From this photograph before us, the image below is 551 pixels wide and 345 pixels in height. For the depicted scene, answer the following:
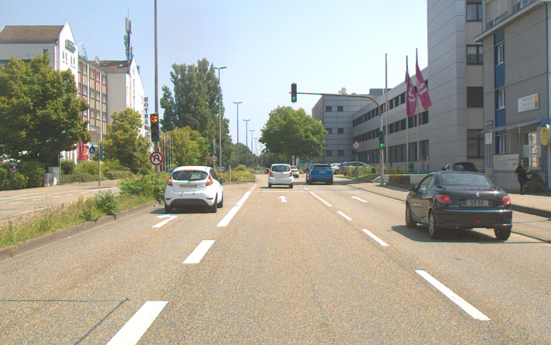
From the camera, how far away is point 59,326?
20.7 feet

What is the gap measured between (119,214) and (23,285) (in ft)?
34.5

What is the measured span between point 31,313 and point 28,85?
5155cm

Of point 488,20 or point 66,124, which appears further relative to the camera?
point 66,124

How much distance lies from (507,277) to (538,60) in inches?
1229

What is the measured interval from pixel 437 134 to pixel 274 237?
153 ft

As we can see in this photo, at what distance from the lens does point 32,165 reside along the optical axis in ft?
175

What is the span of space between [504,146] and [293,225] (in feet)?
101

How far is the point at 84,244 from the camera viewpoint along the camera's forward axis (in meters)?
12.8

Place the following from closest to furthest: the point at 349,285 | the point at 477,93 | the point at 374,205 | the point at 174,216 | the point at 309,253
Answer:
the point at 349,285 → the point at 309,253 → the point at 174,216 → the point at 374,205 → the point at 477,93

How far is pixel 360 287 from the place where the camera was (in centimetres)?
826

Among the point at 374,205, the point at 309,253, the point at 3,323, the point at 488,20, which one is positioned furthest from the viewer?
the point at 488,20

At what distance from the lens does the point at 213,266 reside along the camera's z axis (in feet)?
32.7

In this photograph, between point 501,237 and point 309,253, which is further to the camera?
point 501,237

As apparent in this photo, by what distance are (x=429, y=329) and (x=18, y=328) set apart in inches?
151

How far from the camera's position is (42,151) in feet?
180

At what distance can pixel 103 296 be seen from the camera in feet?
25.6

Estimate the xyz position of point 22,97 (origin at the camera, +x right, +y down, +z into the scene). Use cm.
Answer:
(-2032, -578, 5338)

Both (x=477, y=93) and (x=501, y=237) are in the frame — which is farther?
(x=477, y=93)

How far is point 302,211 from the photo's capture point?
21.1 meters

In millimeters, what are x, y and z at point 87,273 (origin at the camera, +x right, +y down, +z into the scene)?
(-2622, 1337, 9246)

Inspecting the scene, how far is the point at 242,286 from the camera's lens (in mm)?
8350

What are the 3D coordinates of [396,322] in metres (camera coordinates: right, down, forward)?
(1.18, 1.39, 6.35)
